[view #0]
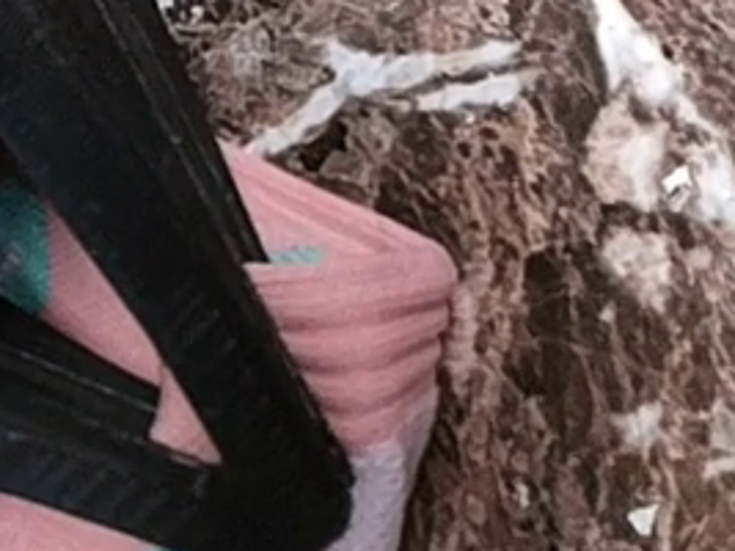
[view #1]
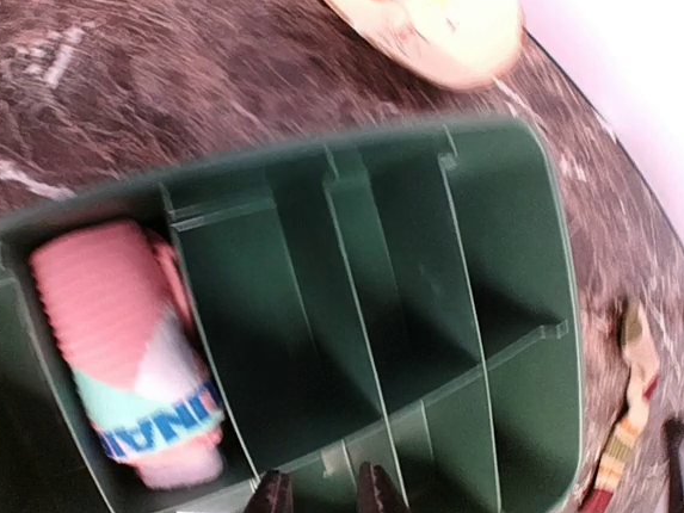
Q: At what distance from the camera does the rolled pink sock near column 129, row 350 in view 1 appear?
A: 12.7 cm.
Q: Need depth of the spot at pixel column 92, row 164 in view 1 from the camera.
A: 17.6 cm.
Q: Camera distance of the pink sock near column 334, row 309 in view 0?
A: 10.2 cm.
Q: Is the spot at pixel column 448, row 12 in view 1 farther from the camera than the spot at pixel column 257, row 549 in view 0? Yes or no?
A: Yes.
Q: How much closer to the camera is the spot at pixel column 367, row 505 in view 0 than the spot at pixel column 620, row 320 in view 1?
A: 26.9 cm.
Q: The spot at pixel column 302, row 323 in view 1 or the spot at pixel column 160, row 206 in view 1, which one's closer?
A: The spot at pixel column 160, row 206 in view 1.
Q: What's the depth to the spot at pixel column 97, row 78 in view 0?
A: 8.1 cm.
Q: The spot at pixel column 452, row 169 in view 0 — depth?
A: 13.0 cm.
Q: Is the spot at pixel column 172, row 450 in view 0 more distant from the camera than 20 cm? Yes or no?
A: No.
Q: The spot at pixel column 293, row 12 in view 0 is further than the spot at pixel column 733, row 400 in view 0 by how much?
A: 3.5 cm.
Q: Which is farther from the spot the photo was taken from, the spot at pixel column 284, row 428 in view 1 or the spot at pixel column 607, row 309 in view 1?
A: The spot at pixel column 607, row 309 in view 1.
